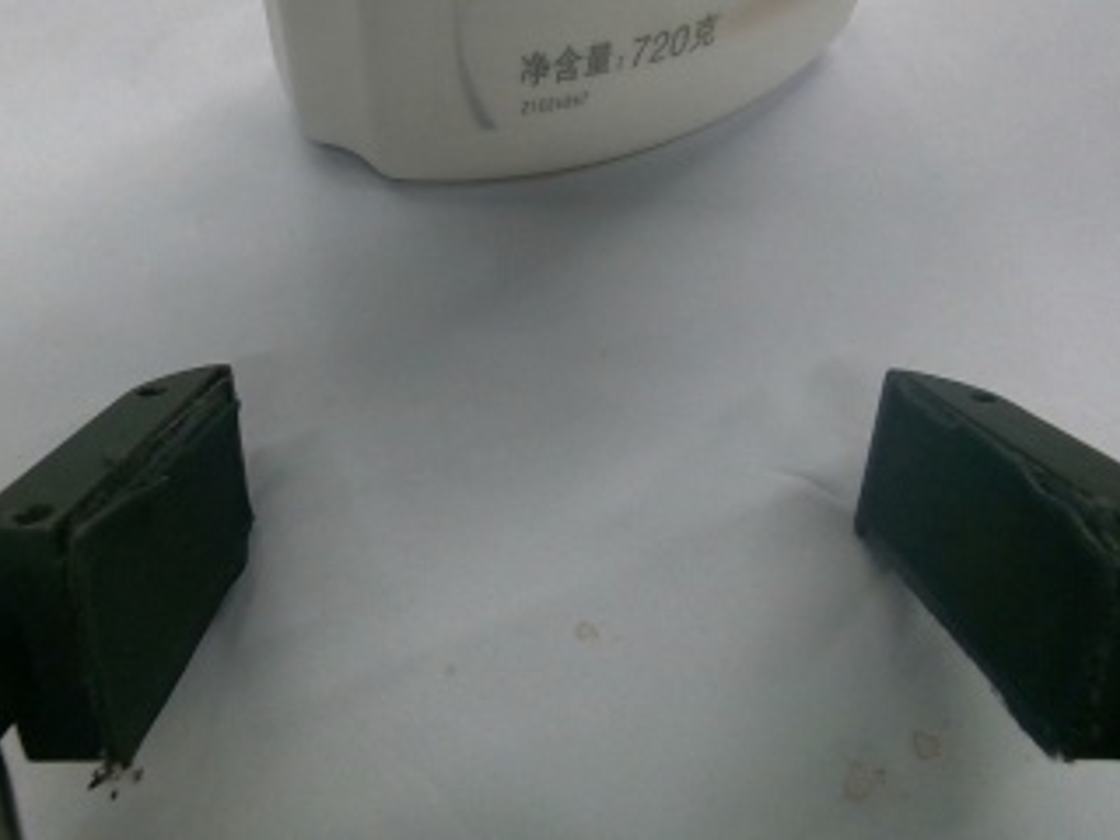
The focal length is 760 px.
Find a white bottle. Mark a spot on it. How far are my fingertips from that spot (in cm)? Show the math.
Where the fingertips would meet: at (575, 433), depth ≈ 11.2 cm
White bottle: at (463, 89), depth ≈ 10.4 cm
Forward = object depth − fingertip depth = 10.4 − 11.2 = -0.8 cm
Right of the fingertips ≈ -1.6 cm
Down from the fingertips ≈ -4.8 cm
Total distance = √(forward² + right² + down²) = √((-0.8)² + (-1.6)² + (-4.8)²) = 5.1 cm
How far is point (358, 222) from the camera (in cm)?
12.3
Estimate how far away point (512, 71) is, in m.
0.102
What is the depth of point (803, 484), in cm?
10.5
